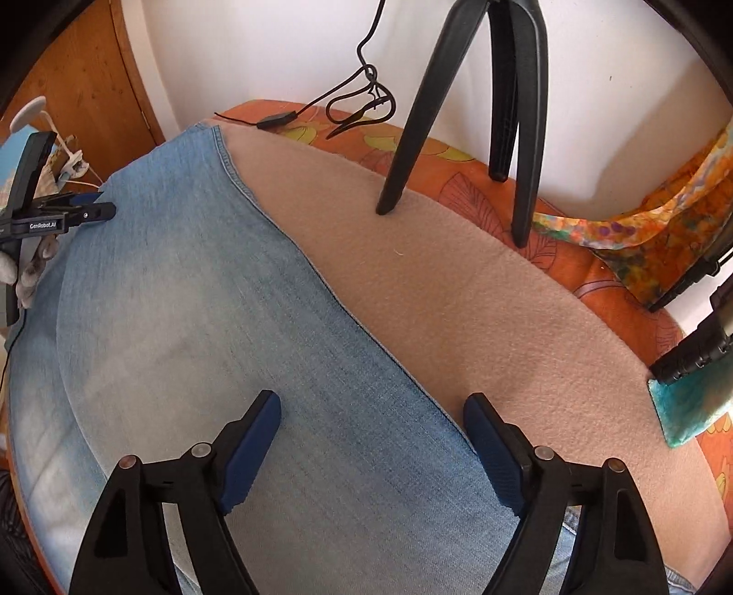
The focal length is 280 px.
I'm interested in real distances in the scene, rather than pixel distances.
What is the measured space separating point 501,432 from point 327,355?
0.082 metres

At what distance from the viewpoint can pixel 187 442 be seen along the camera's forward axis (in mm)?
113

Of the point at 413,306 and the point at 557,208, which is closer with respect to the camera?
the point at 413,306

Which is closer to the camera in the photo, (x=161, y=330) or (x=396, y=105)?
(x=161, y=330)

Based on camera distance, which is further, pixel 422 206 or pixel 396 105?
pixel 396 105

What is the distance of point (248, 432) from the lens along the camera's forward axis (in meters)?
0.084

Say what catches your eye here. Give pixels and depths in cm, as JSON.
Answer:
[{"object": "orange patterned cover", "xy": [462, 178], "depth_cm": 19.4}, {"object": "blanket", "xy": [457, 284], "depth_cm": 14.6}, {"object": "black tripod", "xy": [430, 105], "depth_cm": 11.5}]

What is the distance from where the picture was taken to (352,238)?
16.5 centimetres

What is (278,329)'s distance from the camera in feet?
0.459

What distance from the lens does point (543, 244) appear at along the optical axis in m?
0.161

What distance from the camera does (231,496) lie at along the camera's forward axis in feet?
0.201

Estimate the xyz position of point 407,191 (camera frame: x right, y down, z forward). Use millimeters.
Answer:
(27, -87, 183)

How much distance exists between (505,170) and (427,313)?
0.464 feet

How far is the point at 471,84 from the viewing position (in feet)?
0.522

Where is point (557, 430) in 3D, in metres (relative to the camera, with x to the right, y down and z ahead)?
(0.092, 0.056, 0.107)

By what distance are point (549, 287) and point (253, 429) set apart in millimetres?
166

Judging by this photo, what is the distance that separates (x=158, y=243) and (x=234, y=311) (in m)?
0.123

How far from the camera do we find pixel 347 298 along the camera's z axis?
0.146 m
